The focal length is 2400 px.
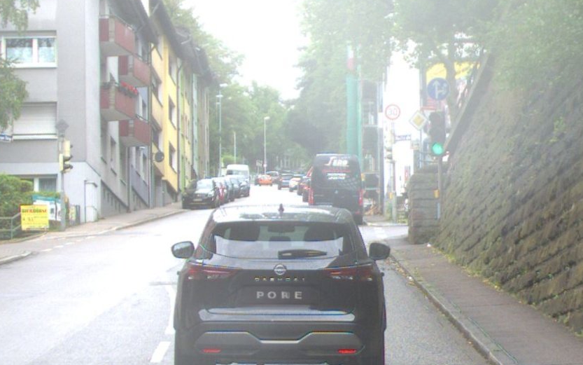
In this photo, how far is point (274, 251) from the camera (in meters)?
19.7

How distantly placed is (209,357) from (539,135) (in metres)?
20.1

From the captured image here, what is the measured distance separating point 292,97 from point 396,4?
47.1 metres

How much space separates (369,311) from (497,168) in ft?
94.4

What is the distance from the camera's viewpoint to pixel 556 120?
120 ft

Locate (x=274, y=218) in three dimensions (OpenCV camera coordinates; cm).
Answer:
(-14, 30, 1983)

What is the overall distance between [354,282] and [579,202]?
11.5 metres

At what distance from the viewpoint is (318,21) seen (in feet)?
212

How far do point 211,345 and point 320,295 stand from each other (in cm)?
99

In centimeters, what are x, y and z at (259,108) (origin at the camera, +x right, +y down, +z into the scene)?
(-26, -60, 1967)

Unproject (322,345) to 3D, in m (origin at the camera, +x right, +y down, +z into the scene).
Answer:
(0.26, 1.33, 19.61)

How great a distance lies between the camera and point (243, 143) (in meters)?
19.8

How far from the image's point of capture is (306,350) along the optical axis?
64.3ft

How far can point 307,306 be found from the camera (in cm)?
1967

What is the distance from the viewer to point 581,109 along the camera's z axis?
107 feet

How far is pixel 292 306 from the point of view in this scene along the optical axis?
1967 centimetres

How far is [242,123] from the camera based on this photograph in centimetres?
1966
